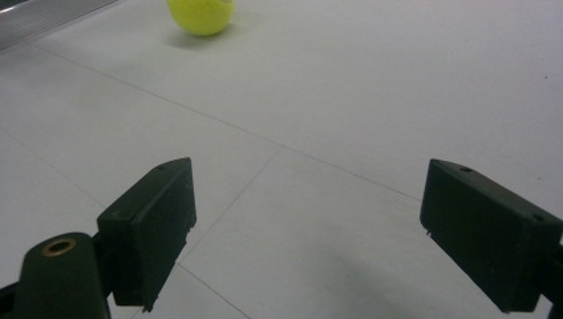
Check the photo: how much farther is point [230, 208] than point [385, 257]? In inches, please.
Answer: 1.0 inches.
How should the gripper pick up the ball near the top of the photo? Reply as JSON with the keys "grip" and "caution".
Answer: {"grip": "Close the fingers evenly on opposite sides of the ball's middle", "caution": "Approach slowly, as a nudge could make it roll away"}
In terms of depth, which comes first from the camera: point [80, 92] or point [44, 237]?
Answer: Point [44, 237].
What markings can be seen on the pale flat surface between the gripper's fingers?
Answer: Thin, dark, straight lines run across it and meet at a few points.
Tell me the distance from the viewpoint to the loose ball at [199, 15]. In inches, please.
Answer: 10.9 inches.
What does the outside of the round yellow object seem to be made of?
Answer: It seems to be covered in fuzzy felt, like a tennis ball.
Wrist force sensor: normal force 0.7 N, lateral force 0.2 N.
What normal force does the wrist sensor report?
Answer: The wrist sensor reports a normal force of 0.7 N.
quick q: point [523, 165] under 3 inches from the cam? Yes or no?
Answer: No.
